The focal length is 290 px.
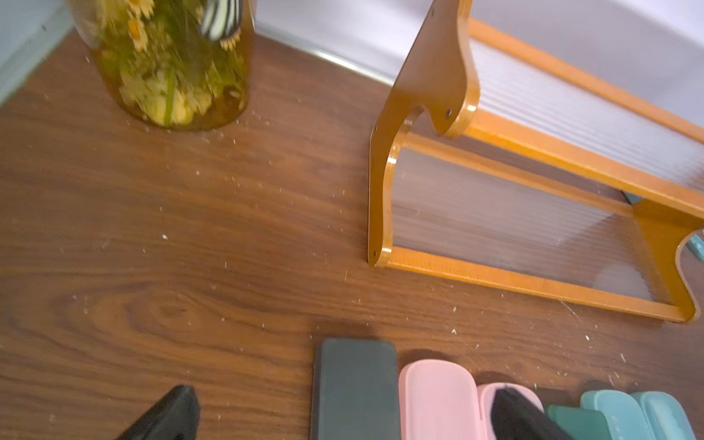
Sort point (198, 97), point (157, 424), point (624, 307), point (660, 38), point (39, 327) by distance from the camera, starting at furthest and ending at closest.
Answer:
point (660, 38) → point (624, 307) → point (198, 97) → point (39, 327) → point (157, 424)

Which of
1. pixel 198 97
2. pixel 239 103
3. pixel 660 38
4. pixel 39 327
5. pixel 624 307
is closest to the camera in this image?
pixel 39 327

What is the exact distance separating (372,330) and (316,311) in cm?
5.8

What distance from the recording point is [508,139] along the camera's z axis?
210mm

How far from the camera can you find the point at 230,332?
0.24m

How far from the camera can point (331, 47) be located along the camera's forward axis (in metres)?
0.47

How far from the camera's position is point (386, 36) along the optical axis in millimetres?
456

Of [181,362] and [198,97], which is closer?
[181,362]

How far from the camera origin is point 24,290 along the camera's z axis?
0.702ft

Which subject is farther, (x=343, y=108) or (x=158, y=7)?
(x=343, y=108)

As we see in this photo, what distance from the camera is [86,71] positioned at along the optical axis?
0.32 metres

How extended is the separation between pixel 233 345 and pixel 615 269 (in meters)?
0.54

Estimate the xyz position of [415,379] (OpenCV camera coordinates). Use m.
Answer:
(0.056, 0.134, 0.253)

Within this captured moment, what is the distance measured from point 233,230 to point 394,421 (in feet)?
0.71

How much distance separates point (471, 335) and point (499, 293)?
0.07m

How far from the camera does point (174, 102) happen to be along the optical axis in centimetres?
29.0

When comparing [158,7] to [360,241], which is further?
[360,241]

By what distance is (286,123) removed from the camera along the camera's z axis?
376 mm

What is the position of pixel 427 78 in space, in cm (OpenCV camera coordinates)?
(6.6, -11.5, 25.4)

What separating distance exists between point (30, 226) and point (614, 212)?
2.544ft

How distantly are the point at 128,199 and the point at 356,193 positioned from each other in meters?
0.23

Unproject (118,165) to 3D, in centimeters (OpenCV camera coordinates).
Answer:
(-22.8, -4.9, 28.3)

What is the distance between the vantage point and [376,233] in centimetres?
30.4
